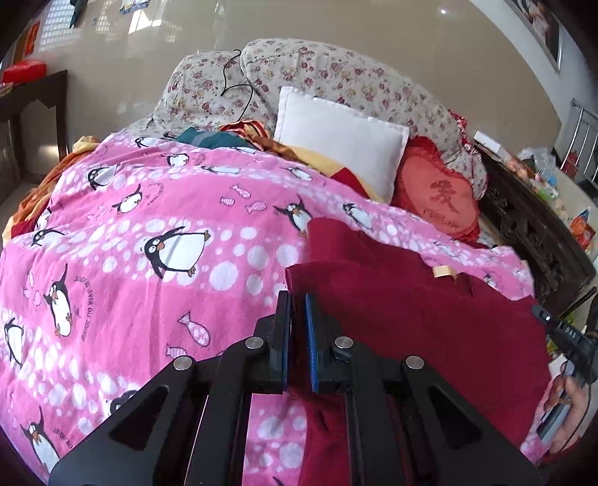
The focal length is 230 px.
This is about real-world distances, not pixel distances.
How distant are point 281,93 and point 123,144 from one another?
460 millimetres

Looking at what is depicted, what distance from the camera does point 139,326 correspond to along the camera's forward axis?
111 millimetres

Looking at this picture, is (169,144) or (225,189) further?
(169,144)

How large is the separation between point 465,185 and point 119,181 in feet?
3.149

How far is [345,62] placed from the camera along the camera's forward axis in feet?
1.810

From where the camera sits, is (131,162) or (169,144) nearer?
(131,162)

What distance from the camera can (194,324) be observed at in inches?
4.82

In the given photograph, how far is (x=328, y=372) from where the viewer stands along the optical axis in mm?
67

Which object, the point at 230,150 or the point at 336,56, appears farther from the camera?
the point at 336,56

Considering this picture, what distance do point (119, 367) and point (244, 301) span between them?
0.100 metres

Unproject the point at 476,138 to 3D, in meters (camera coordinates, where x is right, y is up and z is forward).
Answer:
(1.065, 0.619, 0.933)

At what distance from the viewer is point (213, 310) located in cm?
13.2

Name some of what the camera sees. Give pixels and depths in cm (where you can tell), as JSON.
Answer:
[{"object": "red heart cushion", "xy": [437, 198], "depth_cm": 63.1}, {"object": "white pillow", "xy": [336, 150], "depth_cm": 55.5}, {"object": "dark side table", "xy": [34, 94]}, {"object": "dark red garment", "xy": [411, 318]}, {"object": "floral bolster", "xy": [318, 71], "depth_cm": 56.0}, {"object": "pink penguin quilt", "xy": [150, 224], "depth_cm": 16.8}]

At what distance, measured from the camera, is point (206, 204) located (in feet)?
0.638

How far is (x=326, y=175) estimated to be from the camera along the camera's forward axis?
513mm

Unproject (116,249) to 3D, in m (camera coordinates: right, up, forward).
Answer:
(-0.145, -0.005, 0.143)

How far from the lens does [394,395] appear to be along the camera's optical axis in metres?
0.061

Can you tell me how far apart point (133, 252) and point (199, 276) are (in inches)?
2.47
